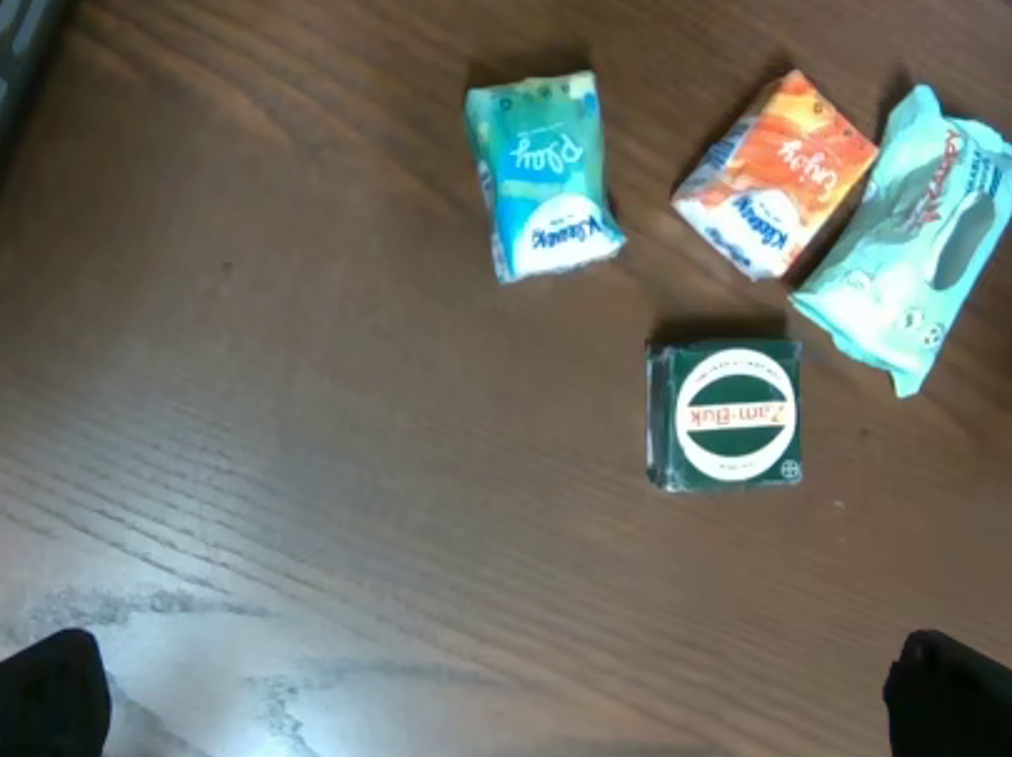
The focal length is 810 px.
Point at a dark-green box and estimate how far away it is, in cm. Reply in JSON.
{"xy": [725, 380], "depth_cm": 34.0}
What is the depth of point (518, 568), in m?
0.356
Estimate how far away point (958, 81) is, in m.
0.380
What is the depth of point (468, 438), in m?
0.348
